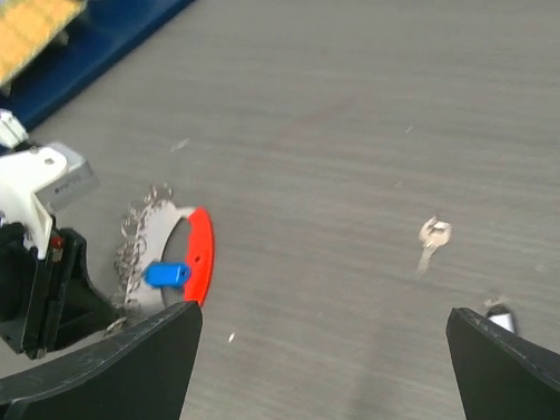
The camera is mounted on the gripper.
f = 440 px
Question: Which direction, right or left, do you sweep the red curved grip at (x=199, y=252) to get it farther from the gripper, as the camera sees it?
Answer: left

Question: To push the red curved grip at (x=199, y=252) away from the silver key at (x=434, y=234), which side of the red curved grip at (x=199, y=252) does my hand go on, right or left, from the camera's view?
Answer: right

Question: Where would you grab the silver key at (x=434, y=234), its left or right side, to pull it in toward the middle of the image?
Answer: left

